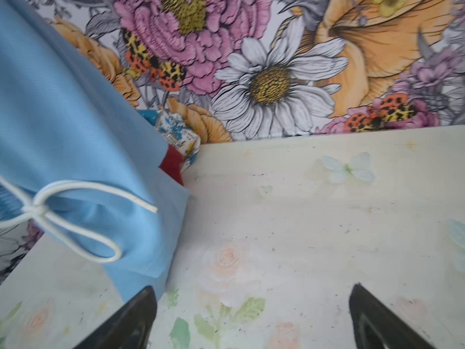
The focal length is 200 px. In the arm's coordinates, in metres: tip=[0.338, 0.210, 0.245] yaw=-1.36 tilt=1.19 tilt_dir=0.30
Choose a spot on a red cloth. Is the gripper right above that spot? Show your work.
Red cloth: pixel (173, 160)
Where the gripper would land: (289, 339)
Error right in the image ≈ -0.225 m
Error up in the image ≈ 0.320 m
Image right, in the arm's axes = (cos(yaw), sin(yaw)) = (cos(-1.36), sin(-1.36)) = (0.209, -0.978)
Image up, in the arm's axes = (-sin(yaw), cos(yaw)) = (0.978, 0.209)
Move = error right × image right + error up × image up = -0.225 × (0.209, -0.978) + 0.320 × (0.978, 0.209) = (0.266, 0.287) m
Goal = tip + move = (0.338, 0.210) + (0.266, 0.287) = (0.604, 0.497) m
Distance to move = √(0.266² + 0.287²) = 0.391 m
Lined up (within 0.02 m)? 0.391 ≥ 0.02, so no
